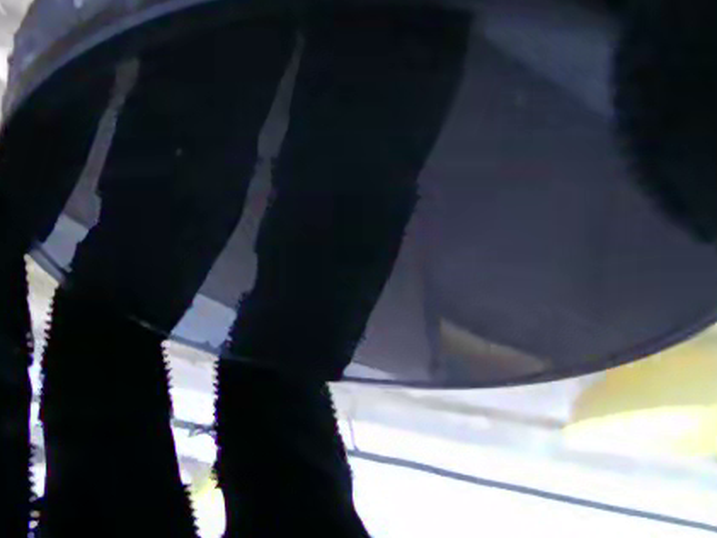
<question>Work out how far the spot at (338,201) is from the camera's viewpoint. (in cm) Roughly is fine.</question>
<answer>11</answer>
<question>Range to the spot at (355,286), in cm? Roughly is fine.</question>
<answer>12</answer>
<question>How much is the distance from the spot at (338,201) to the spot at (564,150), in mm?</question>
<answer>24</answer>
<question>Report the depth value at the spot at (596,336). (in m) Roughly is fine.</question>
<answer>0.13</answer>
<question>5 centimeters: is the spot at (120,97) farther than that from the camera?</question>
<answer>Yes.</answer>
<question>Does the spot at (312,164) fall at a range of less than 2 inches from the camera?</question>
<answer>No.</answer>
